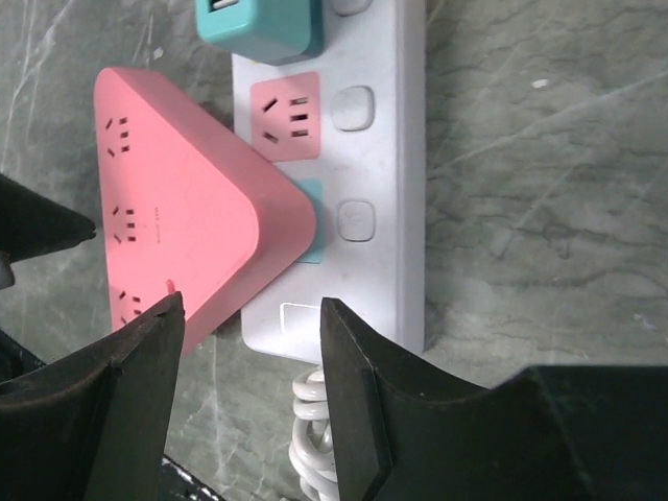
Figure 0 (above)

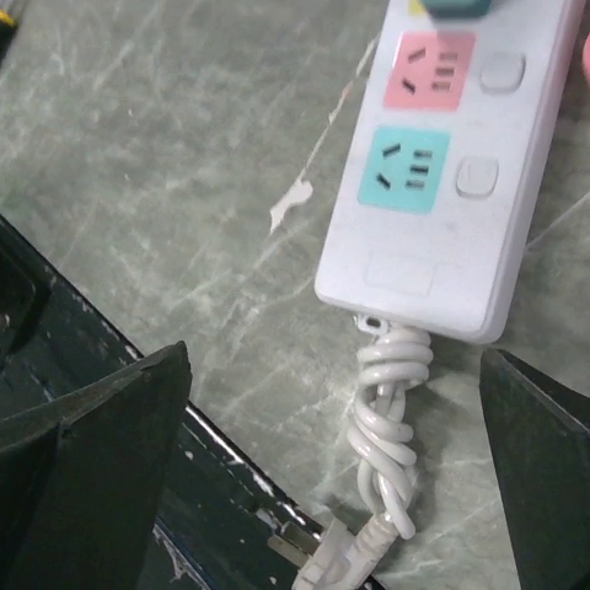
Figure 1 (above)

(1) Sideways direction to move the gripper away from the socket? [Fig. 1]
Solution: Left.
